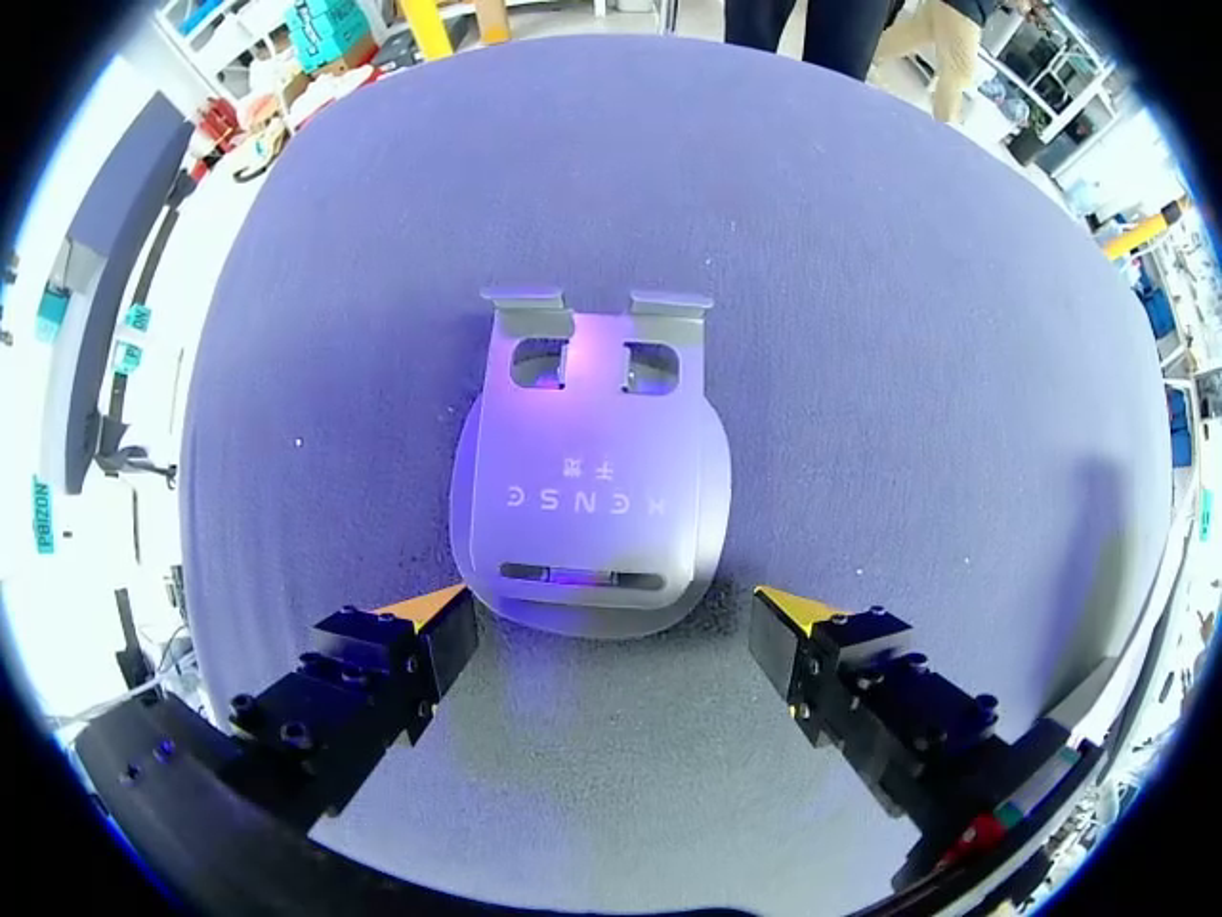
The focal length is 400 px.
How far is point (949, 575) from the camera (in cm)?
11.2
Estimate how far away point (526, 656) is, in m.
0.111
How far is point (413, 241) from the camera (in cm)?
12.7
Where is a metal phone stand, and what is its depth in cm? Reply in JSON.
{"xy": [592, 478], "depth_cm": 9.9}
